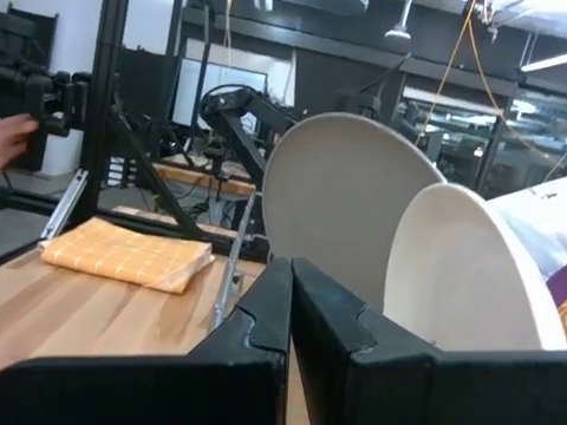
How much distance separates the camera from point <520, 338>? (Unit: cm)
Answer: About 22.9 cm
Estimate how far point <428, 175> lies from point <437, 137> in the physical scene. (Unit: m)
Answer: About 4.160 m
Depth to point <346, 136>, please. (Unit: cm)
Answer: About 35.3 cm
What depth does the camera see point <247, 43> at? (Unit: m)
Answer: About 3.932 m
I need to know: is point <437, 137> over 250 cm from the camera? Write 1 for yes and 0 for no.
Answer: 1
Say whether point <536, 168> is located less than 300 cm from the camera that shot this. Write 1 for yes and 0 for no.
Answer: 0
